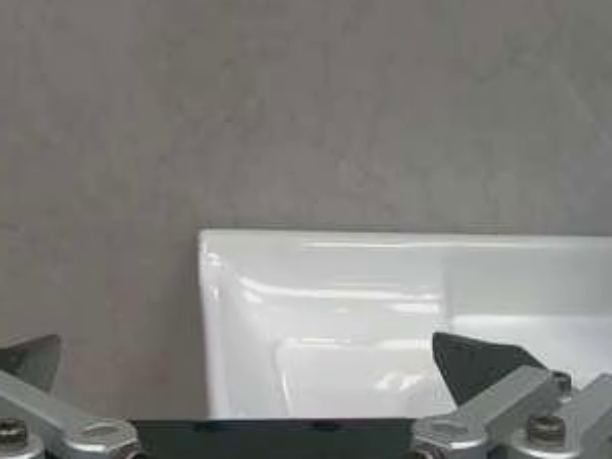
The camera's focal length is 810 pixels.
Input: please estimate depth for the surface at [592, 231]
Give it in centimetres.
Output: 75.4
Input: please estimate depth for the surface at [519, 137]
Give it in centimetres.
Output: 71.2
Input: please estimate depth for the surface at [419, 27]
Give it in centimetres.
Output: 66.5
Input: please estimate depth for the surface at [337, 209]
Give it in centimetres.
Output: 70.6
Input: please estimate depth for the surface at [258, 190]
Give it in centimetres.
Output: 68.9
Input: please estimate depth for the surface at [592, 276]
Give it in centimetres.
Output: 73.7
